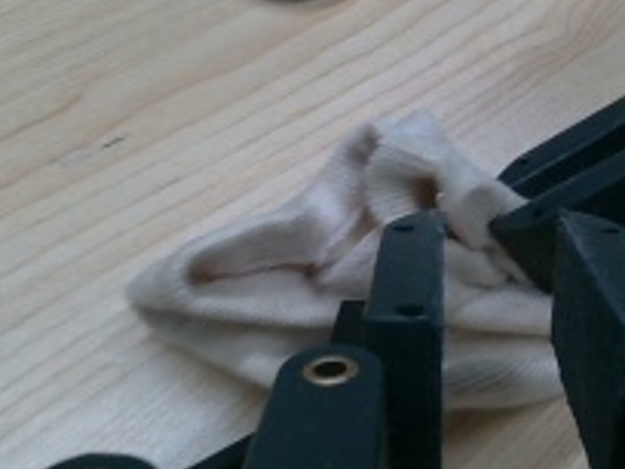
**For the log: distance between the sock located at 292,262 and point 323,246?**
0.7 centimetres.

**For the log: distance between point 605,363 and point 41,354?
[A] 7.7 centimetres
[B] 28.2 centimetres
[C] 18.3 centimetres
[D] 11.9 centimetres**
D

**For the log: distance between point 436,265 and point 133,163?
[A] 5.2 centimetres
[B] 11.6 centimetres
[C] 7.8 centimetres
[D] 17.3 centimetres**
B

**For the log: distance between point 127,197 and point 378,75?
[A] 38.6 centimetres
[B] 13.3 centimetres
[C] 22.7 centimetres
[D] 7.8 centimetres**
D

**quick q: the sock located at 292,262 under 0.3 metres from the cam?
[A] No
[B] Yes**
B

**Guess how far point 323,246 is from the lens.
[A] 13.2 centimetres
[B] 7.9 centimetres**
A

